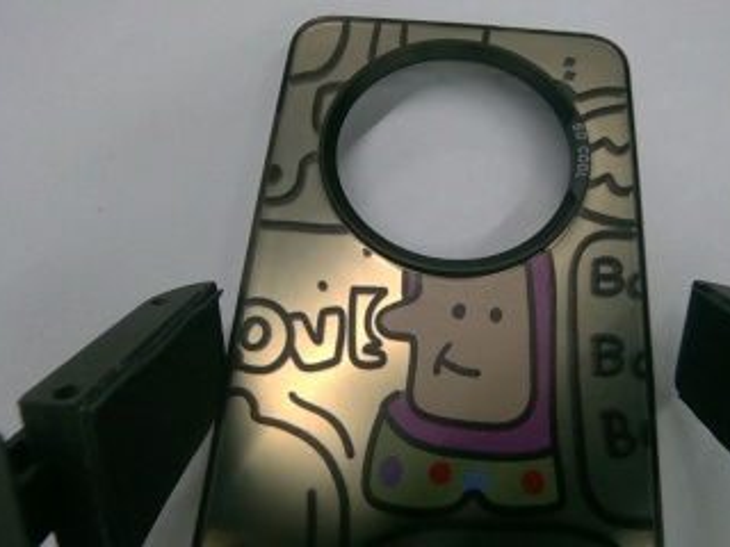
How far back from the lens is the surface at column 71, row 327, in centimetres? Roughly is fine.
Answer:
11
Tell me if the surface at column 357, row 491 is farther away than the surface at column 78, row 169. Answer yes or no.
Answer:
No
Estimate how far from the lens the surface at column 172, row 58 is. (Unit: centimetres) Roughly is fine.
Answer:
13
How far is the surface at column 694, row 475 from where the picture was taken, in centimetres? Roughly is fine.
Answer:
9
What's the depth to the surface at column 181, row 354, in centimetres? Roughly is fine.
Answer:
7
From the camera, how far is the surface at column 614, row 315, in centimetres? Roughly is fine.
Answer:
9
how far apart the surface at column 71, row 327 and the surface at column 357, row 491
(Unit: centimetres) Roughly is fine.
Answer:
7
